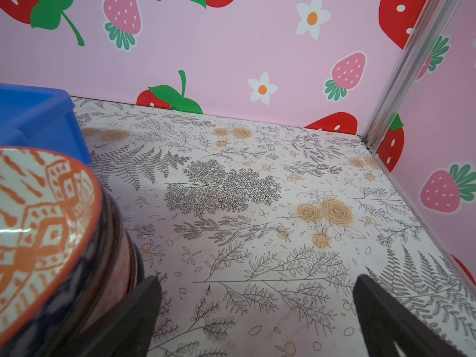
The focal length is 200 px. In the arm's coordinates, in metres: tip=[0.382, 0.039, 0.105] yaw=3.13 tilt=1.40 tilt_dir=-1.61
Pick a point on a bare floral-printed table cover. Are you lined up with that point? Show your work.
Bare floral-printed table cover: at (263, 212)
Going straight down, the gripper lands at: (238, 353)
Gap right in the image ≈ 0.023 m
Gap up in the image ≈ 0.131 m
Image right, in the arm's axes = (cos(yaw), sin(yaw)) = (cos(3.13), sin(3.13)) = (-1.000, 0.012)
Image up, in the arm's axes = (-sin(yaw), cos(yaw)) = (-0.012, -1.000)
Move = gap right × image right + gap up × image up = 0.023 × (-1.000, 0.012) + 0.131 × (-0.012, -1.000) = (-0.025, -0.131) m
Target = tip + move = (0.382, 0.039) + (-0.025, -0.131) = (0.357, -0.092) m
Distance to move = √((-0.025)² + (-0.131)²) = 0.133 m
Lined up (within 0.02 m)? 0.133 ≥ 0.02, so no
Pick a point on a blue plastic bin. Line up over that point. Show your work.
Blue plastic bin: at (23, 115)
Going straight down, the gripper lands at: (238, 353)
Gap right in the image ≈ -0.196 m
Gap up in the image ≈ 0.119 m
Image right, in the arm's axes = (cos(yaw), sin(yaw)) = (cos(3.13), sin(3.13)) = (-1.000, 0.012)
Image up, in the arm's axes = (-sin(yaw), cos(yaw)) = (-0.012, -1.000)
Move = gap right × image right + gap up × image up = -0.196 × (-1.000, 0.012) + 0.119 × (-0.012, -1.000) = (0.195, -0.121) m
Target = tip + move = (0.382, 0.039) + (0.195, -0.121) = (0.577, -0.082) m
Distance to move = √(0.195² + (-0.121)²) = 0.229 m
Already lined up (within 0.02 m)? 0.229 ≥ 0.02, so no
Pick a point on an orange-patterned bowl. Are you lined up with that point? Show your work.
Orange-patterned bowl: at (37, 190)
Going straight down, the gripper lands at: (238, 353)
Gap right in the image ≈ -0.121 m
Gap up in the image ≈ 0.040 m
Image right, in the arm's axes = (cos(yaw), sin(yaw)) = (cos(3.13), sin(3.13)) = (-1.000, 0.012)
Image up, in the arm's axes = (-sin(yaw), cos(yaw)) = (-0.012, -1.000)
Move = gap right × image right + gap up × image up = -0.121 × (-1.000, 0.012) + 0.040 × (-0.012, -1.000) = (0.121, -0.041) m
Target = tip + move = (0.382, 0.039) + (0.121, -0.041) = (0.503, -0.002) m
Distance to move = √(0.121² + (-0.041)²) = 0.128 m
Lined up (within 0.02 m)? 0.128 ≥ 0.02, so no
